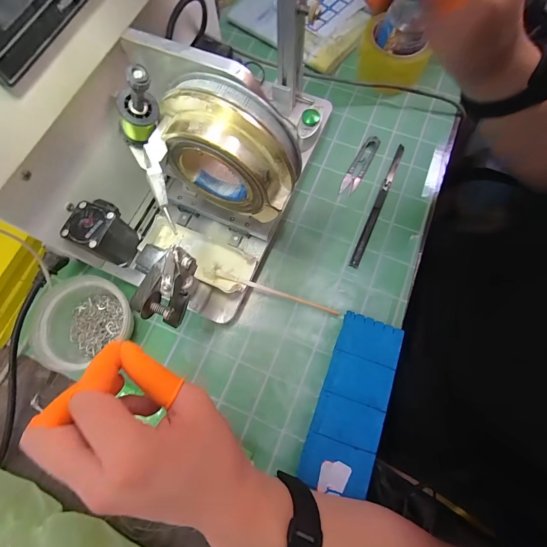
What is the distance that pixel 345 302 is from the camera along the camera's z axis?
353 millimetres

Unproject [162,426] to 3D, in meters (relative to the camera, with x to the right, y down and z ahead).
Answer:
(-0.070, 0.096, 0.182)

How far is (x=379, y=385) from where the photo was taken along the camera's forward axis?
0.30 m

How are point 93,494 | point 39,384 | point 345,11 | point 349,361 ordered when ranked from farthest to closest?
point 345,11
point 39,384
point 349,361
point 93,494

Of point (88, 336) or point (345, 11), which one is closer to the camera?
point (88, 336)

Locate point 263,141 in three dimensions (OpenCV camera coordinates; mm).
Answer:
(-7, -92, 202)

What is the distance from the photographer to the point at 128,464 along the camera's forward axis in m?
0.16

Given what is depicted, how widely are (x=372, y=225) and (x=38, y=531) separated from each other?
458 millimetres

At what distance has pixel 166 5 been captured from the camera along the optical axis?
289 millimetres

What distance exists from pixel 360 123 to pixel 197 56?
29.5 cm

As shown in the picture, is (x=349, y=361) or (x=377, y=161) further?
(x=377, y=161)

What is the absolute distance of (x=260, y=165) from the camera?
0.21 meters

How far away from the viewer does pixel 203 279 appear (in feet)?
1.12

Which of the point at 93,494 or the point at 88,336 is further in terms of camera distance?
the point at 88,336

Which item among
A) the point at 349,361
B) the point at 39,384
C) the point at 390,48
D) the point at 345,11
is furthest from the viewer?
the point at 345,11

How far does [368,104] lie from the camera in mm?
428

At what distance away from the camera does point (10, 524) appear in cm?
24.7

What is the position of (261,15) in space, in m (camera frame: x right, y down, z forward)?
(-0.019, -0.416, 0.467)

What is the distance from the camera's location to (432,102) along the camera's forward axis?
41.6cm

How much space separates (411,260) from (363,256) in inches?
2.38

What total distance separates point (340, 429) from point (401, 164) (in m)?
0.34

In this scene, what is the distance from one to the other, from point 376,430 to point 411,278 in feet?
0.59

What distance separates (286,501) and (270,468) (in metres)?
0.10
